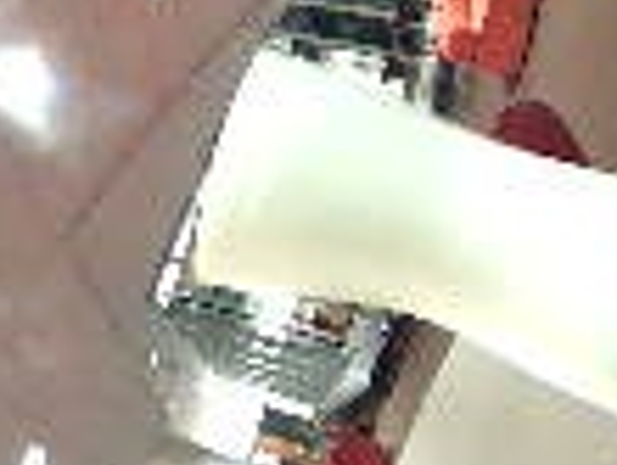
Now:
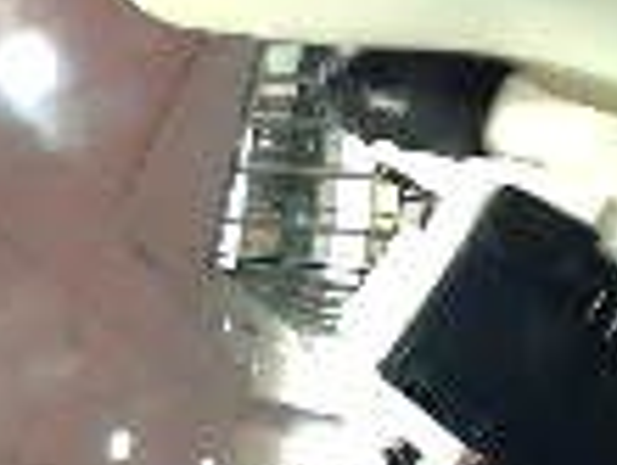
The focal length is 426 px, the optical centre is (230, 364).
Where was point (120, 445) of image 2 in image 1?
[36, 461]
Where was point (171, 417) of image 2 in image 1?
[87, 442]
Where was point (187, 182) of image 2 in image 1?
[141, 219]
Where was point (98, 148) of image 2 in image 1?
[66, 172]
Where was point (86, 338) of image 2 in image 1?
[21, 352]
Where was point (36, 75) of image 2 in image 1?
[25, 92]
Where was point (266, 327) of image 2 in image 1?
[190, 368]
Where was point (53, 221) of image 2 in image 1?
[12, 234]
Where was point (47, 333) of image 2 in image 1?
out of view
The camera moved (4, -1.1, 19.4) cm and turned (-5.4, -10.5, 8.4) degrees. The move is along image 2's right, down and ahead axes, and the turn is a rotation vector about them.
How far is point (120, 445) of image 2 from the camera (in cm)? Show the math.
In image 1: (36, 461)
Lens distortion: too large to triangulate
Depth by eye ≈ 354.2 cm
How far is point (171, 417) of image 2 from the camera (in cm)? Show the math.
In image 1: (87, 442)
Lens distortion: small
Corrected for the turn = (87, 442) rotated by (5.4, 10.5, -8.4) degrees = (180, 412)
Shift in x = 180 − 171 = 9 px, too small to triangulate
Depth by eye ≈ 417.6 cm
